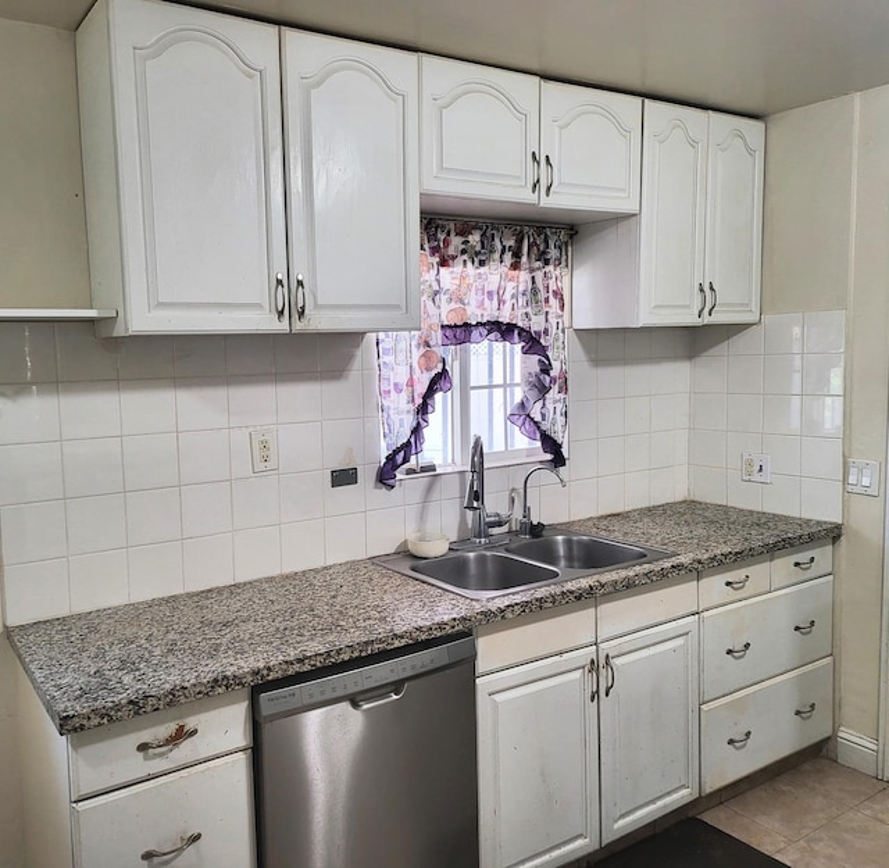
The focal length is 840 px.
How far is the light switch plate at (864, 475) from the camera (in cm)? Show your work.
Edge pixels: (862, 459), (862, 495)
Actual span ≈ 12.5 cm
Span in pixels = 495 - 459 = 36 px
Depth = focal length * actual span / span in pixels = 840 * 12.5 / 36 = 291.7 cm
